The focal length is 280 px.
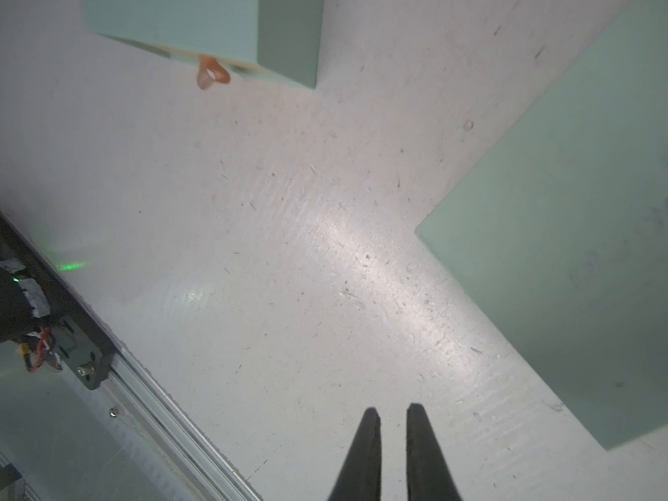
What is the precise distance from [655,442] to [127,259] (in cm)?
32.0

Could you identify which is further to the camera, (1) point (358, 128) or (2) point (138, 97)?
(2) point (138, 97)

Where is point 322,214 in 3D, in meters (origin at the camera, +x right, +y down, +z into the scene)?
(-0.005, -0.017, 0.145)

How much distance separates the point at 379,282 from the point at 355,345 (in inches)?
1.55

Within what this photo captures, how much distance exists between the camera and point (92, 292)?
261 mm

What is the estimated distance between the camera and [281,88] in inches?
5.43

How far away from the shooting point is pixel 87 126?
0.21 meters

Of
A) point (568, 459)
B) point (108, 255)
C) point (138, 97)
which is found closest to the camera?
point (568, 459)

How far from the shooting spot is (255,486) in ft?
0.75

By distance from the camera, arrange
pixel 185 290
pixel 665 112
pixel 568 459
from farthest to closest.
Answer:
pixel 185 290 > pixel 568 459 > pixel 665 112

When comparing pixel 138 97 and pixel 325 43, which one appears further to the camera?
pixel 138 97

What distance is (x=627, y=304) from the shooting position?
0.308 ft

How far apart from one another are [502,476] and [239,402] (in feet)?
0.57

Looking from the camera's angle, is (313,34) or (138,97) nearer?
(313,34)

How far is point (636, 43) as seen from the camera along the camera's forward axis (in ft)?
0.26

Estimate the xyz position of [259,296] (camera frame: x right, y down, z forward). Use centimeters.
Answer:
(-4.5, 2.7, 17.9)

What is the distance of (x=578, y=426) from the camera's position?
113mm

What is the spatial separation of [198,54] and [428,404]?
0.18 metres

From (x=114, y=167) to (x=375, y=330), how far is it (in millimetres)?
203

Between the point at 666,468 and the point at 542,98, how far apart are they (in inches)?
5.94

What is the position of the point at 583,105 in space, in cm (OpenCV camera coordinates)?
(8.6, -4.7, 8.9)

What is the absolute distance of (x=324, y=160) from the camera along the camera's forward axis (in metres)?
0.14

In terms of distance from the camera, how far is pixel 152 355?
0.25 metres
